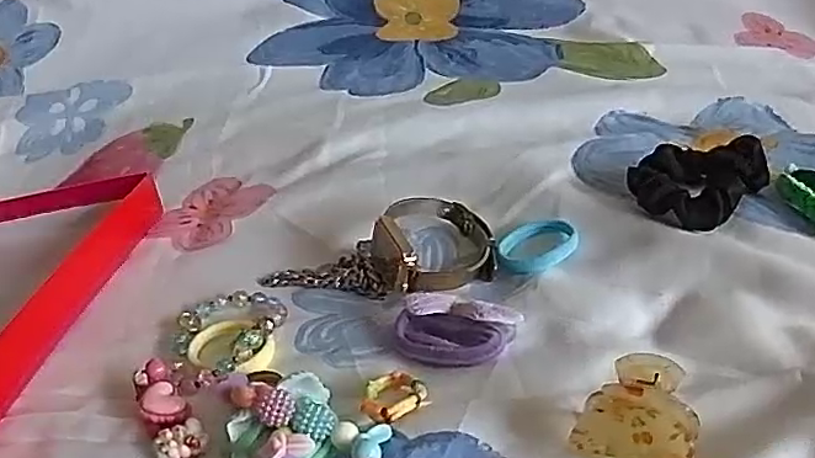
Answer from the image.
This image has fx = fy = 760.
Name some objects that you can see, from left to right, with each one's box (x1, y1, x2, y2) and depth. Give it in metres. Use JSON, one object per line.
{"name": "wristwatch", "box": [259, 197, 497, 298], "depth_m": 0.351}
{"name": "colorful beaded bracelet", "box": [359, 371, 428, 425], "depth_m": 0.282}
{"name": "purple hair tie", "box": [393, 292, 523, 367], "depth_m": 0.310}
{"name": "light blue wristband", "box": [495, 219, 580, 276], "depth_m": 0.359}
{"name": "black scrunchie", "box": [627, 134, 769, 231], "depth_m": 0.342}

